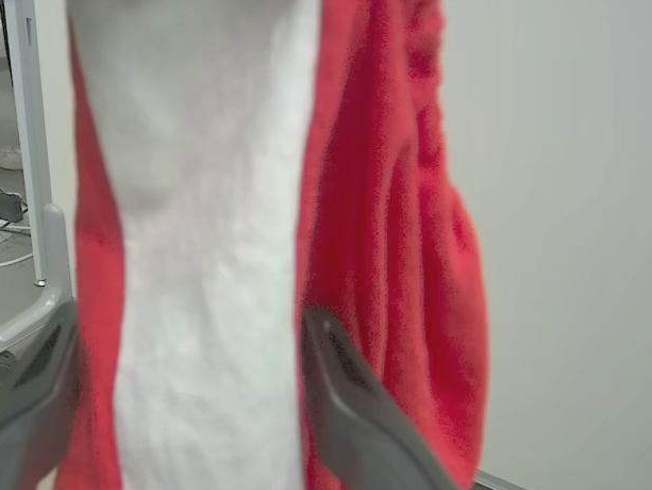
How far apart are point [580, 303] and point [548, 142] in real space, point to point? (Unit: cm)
16 cm
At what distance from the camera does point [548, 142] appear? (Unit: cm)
52 cm
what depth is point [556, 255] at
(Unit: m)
0.55 m
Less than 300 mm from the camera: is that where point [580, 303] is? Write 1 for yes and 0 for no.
0
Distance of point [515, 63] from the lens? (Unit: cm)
50 cm
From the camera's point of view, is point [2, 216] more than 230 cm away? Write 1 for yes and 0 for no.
0
